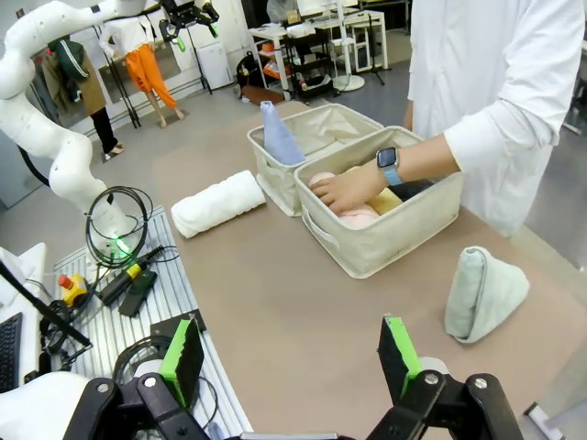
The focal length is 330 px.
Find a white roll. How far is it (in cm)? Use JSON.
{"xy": [237, 194], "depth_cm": 74.4}
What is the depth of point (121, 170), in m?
2.95
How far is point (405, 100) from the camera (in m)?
2.96
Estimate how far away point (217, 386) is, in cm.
64.2
